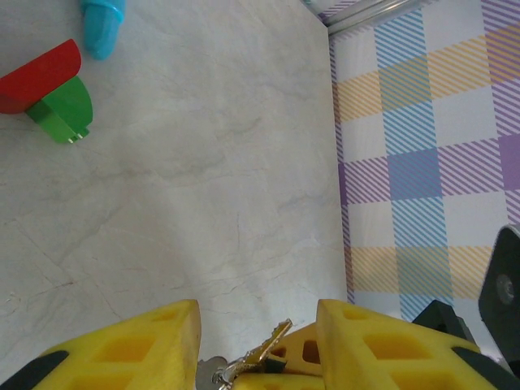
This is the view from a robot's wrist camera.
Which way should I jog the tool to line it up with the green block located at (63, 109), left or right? left
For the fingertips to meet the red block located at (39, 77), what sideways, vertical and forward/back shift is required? 5.4 in to the left, then 2.1 in up, then 5.6 in forward
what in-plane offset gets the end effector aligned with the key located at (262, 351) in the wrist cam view 0.1 in to the right, then 1.4 in down
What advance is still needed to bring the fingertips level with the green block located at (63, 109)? 5.7 in
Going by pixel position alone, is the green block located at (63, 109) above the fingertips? yes
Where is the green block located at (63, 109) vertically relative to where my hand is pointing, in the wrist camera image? 1.3 in up
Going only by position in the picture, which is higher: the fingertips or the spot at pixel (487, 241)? the spot at pixel (487, 241)
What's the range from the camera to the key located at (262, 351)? 4.9 in
